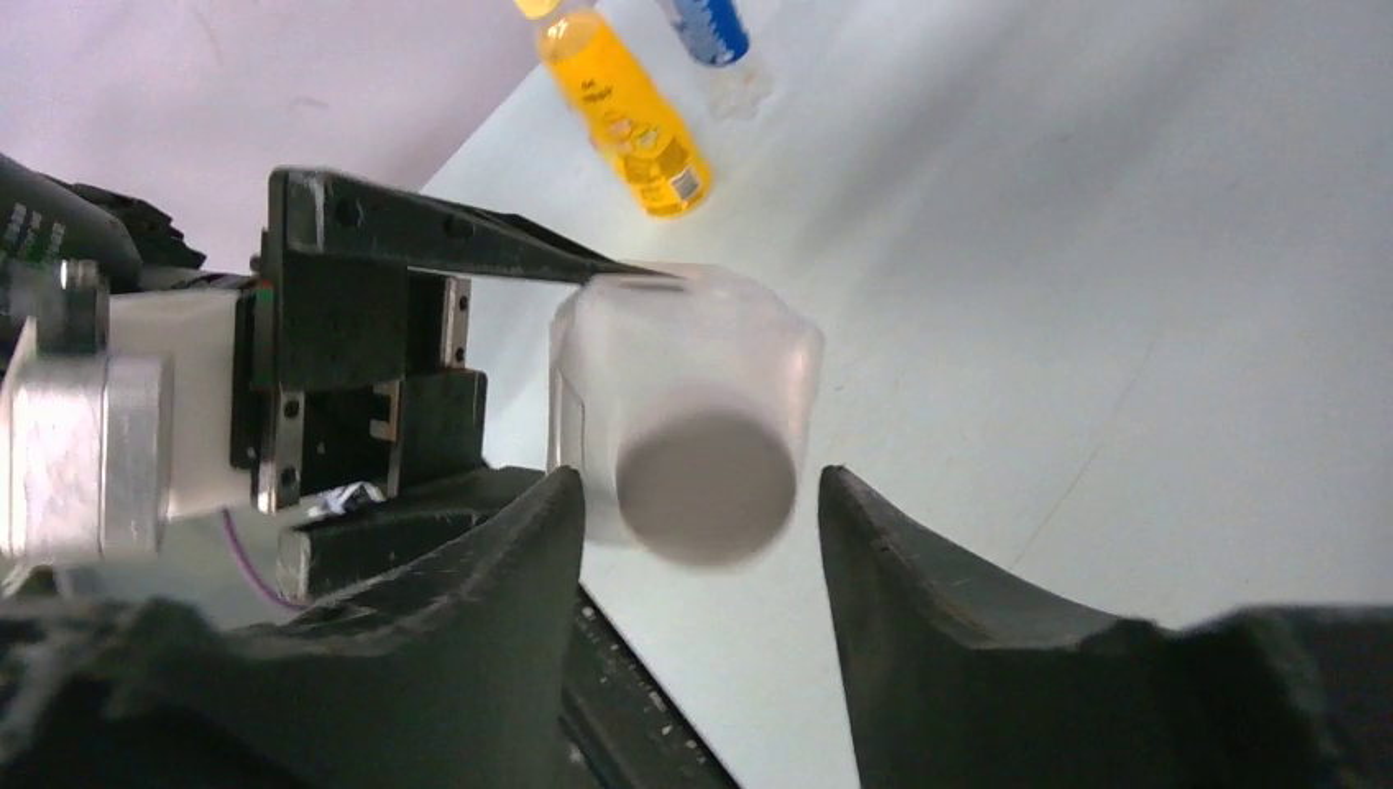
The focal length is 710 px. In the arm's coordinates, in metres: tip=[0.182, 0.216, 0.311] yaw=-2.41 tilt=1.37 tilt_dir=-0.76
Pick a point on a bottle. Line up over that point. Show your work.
Bottle: at (641, 138)
Spot straight below the gripper: (698, 480)
Gap right in the image: about -0.129 m
Gap up in the image: about 0.340 m
Image right, in the arm's axes = (cos(yaw), sin(yaw)) = (cos(-2.41), sin(-2.41)) = (-0.744, -0.668)
Image up, in the arm's axes = (-sin(yaw), cos(yaw)) = (0.668, -0.744)
Move = gap right * image right + gap up * image up = -0.129 * (-0.744, -0.668) + 0.340 * (0.668, -0.744) = (0.323, -0.167) m
Goal = tip + move = (0.182, 0.216) + (0.323, -0.167) = (0.505, 0.049) m
Length of the move = sqrt(0.323^2 + (-0.167)^2) = 0.364 m
Lined up before moving (within 0.02 m)? 0.364 >= 0.02, so no
